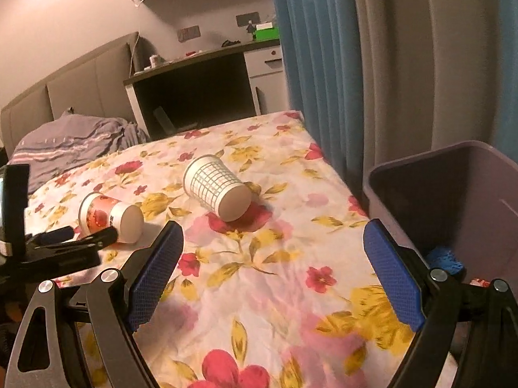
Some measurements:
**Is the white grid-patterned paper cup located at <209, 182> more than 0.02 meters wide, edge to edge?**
Yes.

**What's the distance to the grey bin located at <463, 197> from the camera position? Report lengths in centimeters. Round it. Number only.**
32

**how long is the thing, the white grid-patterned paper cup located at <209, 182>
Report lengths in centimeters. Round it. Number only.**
10

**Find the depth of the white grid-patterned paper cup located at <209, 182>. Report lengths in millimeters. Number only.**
298

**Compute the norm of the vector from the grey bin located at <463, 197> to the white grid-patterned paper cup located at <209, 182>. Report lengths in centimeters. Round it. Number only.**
39

